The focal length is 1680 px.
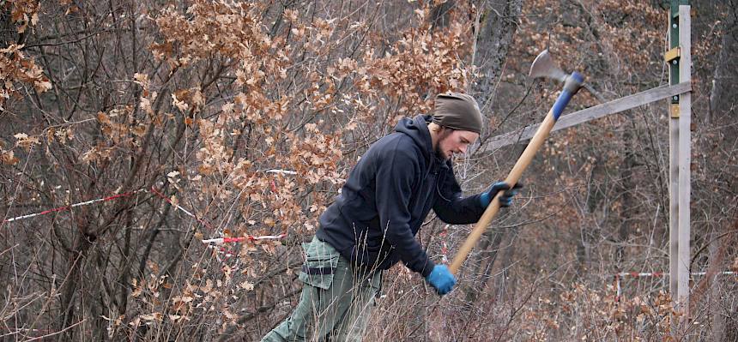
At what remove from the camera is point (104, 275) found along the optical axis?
12.5m

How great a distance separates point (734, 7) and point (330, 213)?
53.8ft

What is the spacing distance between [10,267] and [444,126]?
551 centimetres

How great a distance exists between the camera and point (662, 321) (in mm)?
11844

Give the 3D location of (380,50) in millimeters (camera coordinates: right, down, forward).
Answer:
(107, -1122, 15555)

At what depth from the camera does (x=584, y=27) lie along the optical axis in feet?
92.9

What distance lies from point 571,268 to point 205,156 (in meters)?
18.6

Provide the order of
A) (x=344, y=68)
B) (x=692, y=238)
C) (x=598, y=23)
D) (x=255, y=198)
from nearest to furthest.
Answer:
(x=255, y=198) → (x=344, y=68) → (x=692, y=238) → (x=598, y=23)

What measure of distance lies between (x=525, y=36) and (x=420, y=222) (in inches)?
824

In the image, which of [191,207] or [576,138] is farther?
[576,138]

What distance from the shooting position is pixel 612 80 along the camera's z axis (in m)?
27.0

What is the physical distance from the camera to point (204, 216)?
34.0 ft

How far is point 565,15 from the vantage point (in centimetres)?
2966

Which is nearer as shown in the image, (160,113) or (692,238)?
(160,113)

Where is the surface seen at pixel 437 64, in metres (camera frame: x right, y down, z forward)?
(0.49, -0.77, 12.11)

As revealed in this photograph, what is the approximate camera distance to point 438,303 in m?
11.1

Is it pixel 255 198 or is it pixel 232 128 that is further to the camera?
pixel 232 128

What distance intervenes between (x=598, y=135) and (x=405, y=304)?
18410 millimetres

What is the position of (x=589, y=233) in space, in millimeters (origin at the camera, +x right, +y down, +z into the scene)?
(3701, 1053, 28203)

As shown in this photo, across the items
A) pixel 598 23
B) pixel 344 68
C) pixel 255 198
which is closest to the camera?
pixel 255 198

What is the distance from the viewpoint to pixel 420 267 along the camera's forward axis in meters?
7.88

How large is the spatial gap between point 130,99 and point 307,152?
214 cm

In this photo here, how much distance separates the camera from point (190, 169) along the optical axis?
1223 centimetres
